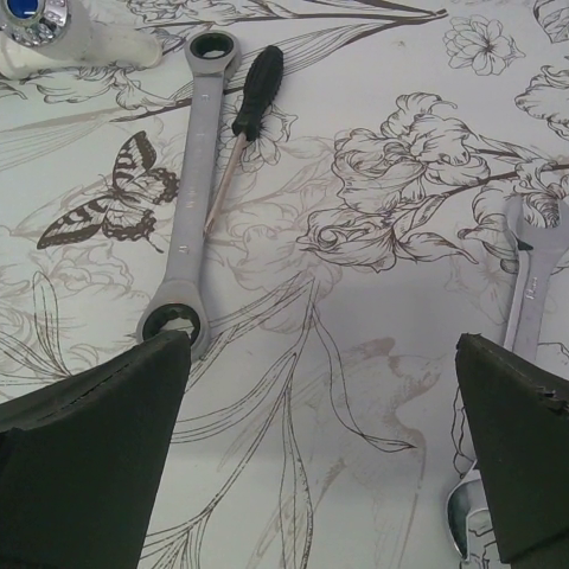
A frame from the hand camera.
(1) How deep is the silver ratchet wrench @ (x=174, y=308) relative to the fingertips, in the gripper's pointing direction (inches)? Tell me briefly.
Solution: 1.9 in along the approach axis.
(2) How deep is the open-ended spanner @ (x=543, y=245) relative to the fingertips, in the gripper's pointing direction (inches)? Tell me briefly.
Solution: 3.7 in along the approach axis.
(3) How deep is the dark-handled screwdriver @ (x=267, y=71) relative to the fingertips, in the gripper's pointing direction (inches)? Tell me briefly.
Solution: 8.1 in along the approach axis.
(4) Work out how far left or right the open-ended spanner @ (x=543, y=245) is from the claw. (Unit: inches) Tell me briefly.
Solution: Roughly 4.7 in right.
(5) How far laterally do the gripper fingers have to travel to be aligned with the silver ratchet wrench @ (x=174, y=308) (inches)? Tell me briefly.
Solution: 2.6 in left, more or less.
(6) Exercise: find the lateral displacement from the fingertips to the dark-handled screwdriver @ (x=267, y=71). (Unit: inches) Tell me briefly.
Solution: 1.3 in left, more or less.
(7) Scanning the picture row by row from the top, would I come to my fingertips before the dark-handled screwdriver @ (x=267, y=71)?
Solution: No.
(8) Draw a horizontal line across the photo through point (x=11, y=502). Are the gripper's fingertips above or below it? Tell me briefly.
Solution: In the photo, the gripper's fingertips are above point (x=11, y=502).
